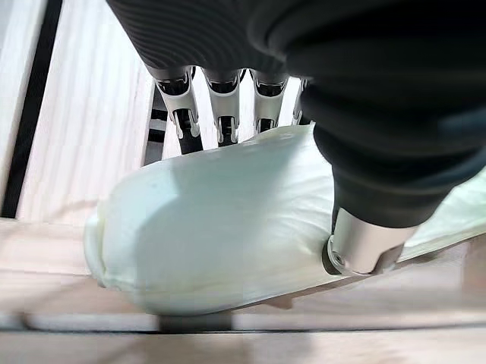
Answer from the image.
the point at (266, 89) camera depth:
12.3 cm
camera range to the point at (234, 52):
7.3 cm
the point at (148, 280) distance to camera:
10.7 cm
